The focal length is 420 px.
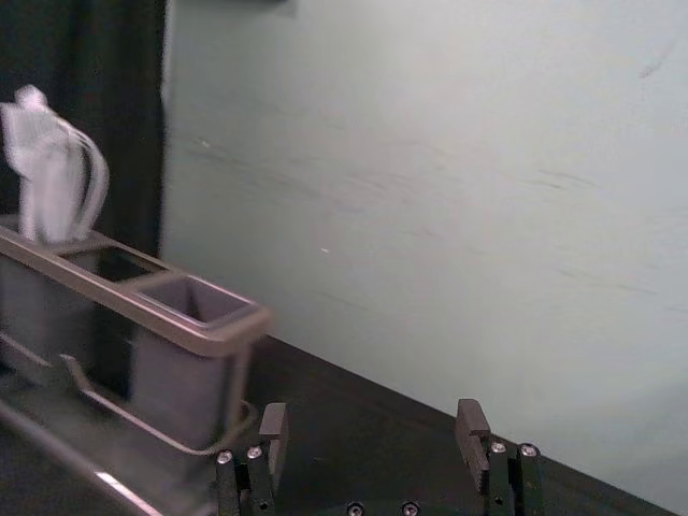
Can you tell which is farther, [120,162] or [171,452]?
[120,162]

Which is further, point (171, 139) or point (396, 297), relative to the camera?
point (171, 139)

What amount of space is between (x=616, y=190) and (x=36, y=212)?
27.94 inches

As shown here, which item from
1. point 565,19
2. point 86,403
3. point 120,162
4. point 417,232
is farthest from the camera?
point 120,162

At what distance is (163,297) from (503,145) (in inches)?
22.80

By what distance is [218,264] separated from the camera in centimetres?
95.5

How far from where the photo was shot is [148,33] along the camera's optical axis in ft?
2.770

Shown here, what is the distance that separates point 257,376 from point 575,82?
1.979 feet

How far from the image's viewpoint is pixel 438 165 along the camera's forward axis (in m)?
0.719

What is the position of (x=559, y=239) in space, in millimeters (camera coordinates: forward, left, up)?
(666, -341, 31)

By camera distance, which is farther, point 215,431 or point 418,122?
point 418,122

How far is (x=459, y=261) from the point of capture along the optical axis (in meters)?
0.737

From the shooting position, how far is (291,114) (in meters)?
0.807

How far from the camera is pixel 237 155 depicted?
2.871 feet

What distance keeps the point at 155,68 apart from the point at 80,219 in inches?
27.11

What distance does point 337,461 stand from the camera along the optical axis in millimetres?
386

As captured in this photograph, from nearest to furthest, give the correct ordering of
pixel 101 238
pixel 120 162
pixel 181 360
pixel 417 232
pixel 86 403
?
1. pixel 181 360
2. pixel 101 238
3. pixel 86 403
4. pixel 417 232
5. pixel 120 162

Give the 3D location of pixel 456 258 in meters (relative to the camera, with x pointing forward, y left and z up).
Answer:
(0.739, -0.197, 0.001)

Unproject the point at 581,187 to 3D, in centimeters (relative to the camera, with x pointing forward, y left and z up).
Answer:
(64.0, -36.2, 10.9)

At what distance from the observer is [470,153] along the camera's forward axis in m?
0.694

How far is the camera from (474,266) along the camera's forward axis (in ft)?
2.389

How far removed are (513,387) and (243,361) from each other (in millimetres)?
626

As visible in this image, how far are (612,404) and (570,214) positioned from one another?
32.0 cm
